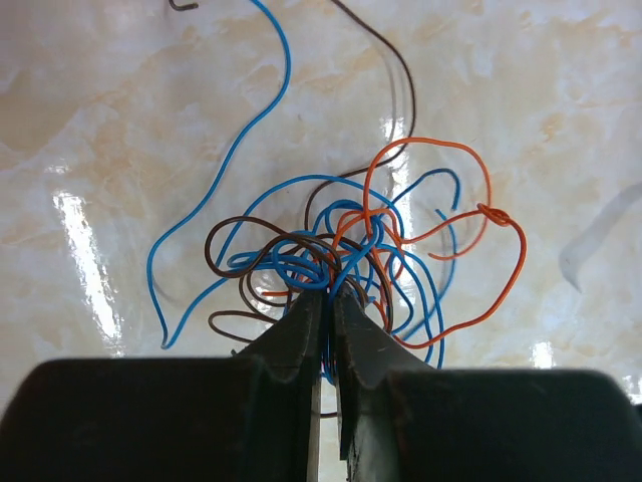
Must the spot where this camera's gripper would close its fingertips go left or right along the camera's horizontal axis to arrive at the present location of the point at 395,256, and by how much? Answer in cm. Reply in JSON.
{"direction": "right", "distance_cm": 3.7}

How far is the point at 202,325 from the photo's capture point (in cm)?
20.5

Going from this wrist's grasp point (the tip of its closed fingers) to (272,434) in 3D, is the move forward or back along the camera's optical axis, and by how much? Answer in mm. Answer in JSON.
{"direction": "back", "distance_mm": 100}

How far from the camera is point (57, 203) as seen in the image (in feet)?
0.579

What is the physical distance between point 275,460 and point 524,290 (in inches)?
8.95

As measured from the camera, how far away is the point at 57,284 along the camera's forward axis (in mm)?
185

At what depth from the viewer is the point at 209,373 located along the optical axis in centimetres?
3.4

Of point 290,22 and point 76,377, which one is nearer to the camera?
point 76,377

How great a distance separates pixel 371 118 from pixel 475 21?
0.072 m

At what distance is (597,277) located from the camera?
0.250 meters

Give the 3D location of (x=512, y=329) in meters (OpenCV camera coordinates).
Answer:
(0.118, 0.056, 0.246)

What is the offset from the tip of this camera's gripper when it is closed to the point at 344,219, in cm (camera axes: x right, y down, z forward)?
(0.9, -3.1, 5.7)

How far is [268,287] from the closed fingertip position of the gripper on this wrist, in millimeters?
66

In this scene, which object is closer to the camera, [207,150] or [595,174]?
[207,150]

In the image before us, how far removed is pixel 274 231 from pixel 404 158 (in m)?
0.078

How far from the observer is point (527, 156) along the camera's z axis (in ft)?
0.717

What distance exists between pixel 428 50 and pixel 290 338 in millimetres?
167

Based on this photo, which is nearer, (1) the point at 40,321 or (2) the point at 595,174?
(1) the point at 40,321

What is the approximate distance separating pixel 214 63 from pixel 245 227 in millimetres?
77

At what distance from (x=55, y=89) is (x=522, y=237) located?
0.247m

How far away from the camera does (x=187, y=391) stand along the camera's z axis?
3.2 centimetres

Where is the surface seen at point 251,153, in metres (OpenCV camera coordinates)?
(-0.036, -0.043, 0.189)

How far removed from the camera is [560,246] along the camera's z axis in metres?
0.238

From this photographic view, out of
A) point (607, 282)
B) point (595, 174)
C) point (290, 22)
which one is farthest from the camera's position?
point (607, 282)

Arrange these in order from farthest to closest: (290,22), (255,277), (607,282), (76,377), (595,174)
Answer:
(607,282)
(595,174)
(255,277)
(290,22)
(76,377)

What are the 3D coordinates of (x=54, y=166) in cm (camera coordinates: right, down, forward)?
(-12.1, -3.4, 17.3)

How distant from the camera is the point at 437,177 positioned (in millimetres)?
211
